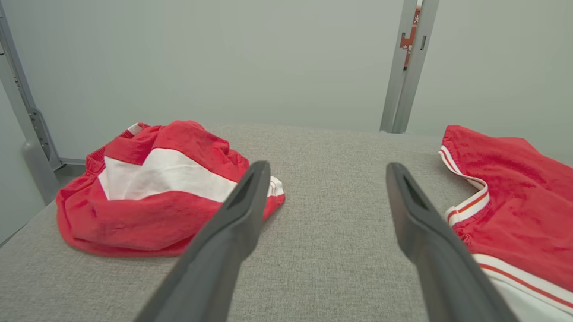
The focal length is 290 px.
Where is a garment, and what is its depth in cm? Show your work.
Pixel: (156, 183)
Edge pixels: (96, 254), (199, 124)
Size in pixels = sqrt((199 - 96)^2 + (254 - 124)^2) = 166 px
Real size: about 14.2 cm
Distance from the camera = focal length * real size / size in pixels = 290 * 14.2 / 166 = 24.8 cm
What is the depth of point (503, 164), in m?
0.347
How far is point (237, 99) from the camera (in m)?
0.772
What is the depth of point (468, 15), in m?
0.677
